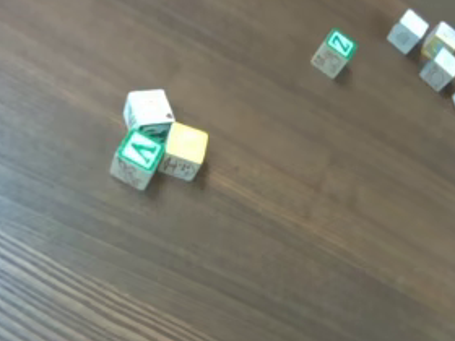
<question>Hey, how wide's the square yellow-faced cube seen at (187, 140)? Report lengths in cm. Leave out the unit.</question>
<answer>3.0</answer>
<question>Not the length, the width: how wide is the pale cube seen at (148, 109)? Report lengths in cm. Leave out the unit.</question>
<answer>3.8</answer>
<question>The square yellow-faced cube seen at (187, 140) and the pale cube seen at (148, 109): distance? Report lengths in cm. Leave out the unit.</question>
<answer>3.8</answer>
